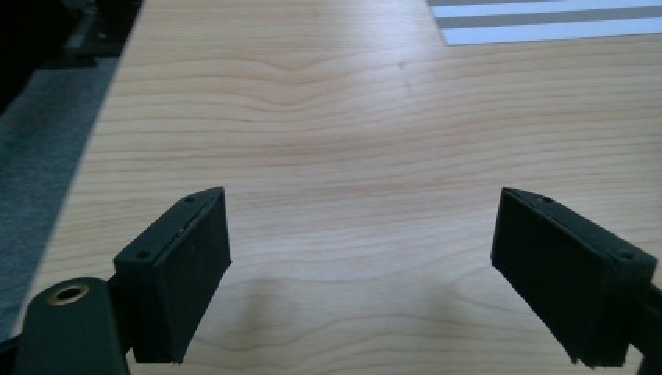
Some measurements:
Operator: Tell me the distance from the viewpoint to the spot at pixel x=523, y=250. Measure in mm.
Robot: Looking through the camera, the spot at pixel x=523, y=250 is about 82 millimeters away.
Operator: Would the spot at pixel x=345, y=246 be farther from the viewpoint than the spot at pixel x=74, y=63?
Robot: no
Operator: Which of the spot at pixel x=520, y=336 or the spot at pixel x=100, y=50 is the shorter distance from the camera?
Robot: Of the two, the spot at pixel x=520, y=336 and the spot at pixel x=100, y=50, the one nearest the camera is the spot at pixel x=520, y=336.
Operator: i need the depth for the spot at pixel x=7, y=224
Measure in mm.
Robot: In this image, the depth of the spot at pixel x=7, y=224 is roughly 840 millimeters.
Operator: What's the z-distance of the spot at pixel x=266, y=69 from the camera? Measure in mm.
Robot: Measured from the camera, the spot at pixel x=266, y=69 is 175 millimeters away.
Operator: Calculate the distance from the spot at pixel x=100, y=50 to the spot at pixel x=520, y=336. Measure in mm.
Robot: The straight-line distance between the spot at pixel x=100, y=50 and the spot at pixel x=520, y=336 is 1417 millimeters.
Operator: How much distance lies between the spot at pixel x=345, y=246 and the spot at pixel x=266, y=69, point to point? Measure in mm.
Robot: The direct distance between the spot at pixel x=345, y=246 and the spot at pixel x=266, y=69 works out to 104 millimeters.
